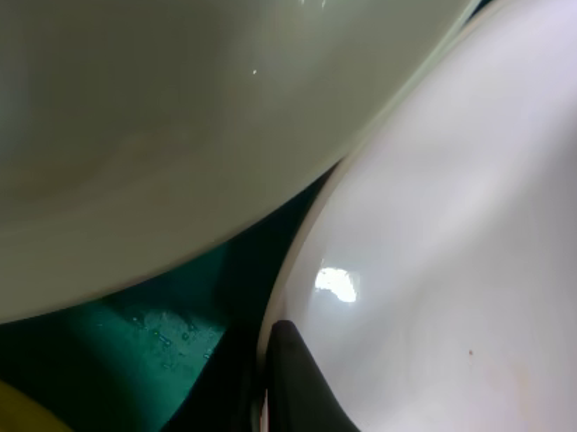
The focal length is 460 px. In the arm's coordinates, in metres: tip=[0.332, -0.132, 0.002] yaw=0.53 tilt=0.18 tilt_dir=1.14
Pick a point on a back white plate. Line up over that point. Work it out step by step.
Back white plate: at (93, 112)
Going straight down, the gripper lands at: (251, 318)
Gap right in the picture ≈ -0.029 m
Gap up in the picture ≈ 0.047 m
Picture right, in the arm's axes = (cos(yaw), sin(yaw)) = (cos(0.53), sin(0.53)) = (0.863, 0.506)
Picture up, in the arm's axes = (-sin(yaw), cos(yaw)) = (-0.506, 0.863)
Move = gap right × picture right + gap up × picture up = -0.029 × (0.863, 0.506) + 0.047 × (-0.506, 0.863) = (-0.049, 0.026) m
Goal = tip + move = (0.332, -0.132) + (-0.049, 0.026) = (0.283, -0.106) m
Distance to move = √((-0.049)² + 0.026²) = 0.055 m
Lined up already (within 0.02 m)? 0.055 ≥ 0.02, so no
